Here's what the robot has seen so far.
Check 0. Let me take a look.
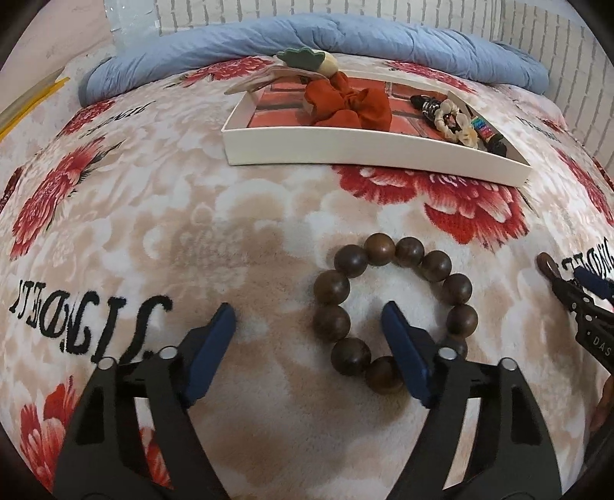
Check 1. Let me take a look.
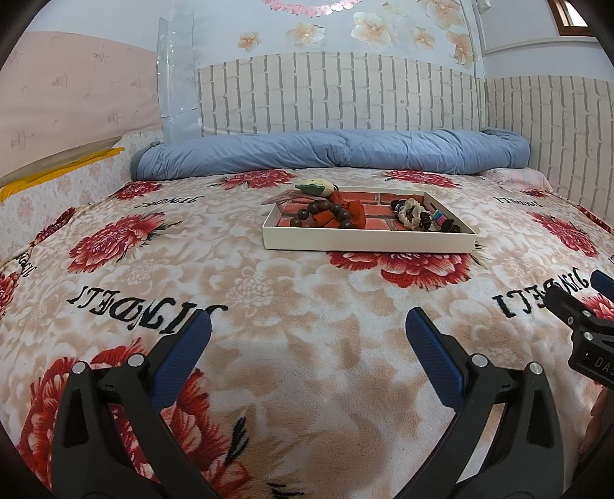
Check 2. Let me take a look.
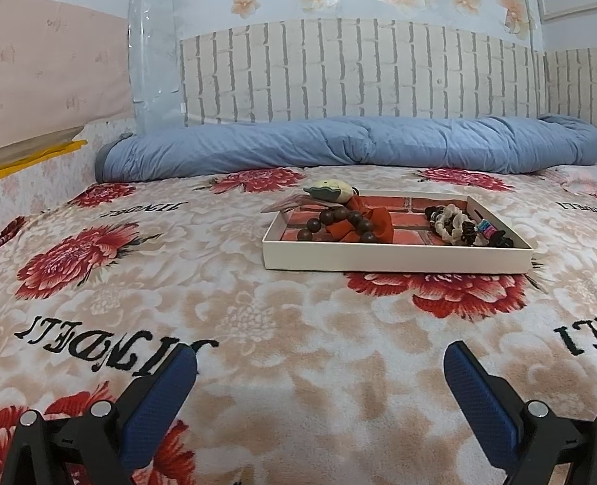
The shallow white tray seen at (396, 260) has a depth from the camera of 0.318 m.
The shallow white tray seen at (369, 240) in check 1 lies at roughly 0.322 m from the camera.
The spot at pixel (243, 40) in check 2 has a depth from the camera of 1.133 m.
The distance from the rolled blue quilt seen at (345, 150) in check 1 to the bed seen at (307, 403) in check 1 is 0.887 m.
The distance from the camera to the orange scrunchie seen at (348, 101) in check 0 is 0.196 m.
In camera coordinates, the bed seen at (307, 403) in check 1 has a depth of 0.143 m.
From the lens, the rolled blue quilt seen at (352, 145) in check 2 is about 0.887 m away.
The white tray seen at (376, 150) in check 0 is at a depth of 0.179 m.
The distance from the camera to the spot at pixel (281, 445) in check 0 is 0.080 m.
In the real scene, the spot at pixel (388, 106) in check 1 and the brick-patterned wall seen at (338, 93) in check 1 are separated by 0.300 m, point to point.
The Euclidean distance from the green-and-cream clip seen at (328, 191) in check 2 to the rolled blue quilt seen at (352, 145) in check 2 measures 0.573 m.
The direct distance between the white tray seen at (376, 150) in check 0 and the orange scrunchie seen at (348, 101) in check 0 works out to 0.064 m.
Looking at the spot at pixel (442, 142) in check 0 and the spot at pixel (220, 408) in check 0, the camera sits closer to the spot at pixel (220, 408) in check 0.
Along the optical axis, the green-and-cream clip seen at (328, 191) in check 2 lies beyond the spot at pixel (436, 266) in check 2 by 0.066 m.
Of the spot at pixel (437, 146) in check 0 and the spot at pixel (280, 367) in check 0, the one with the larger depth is the spot at pixel (437, 146) in check 0.
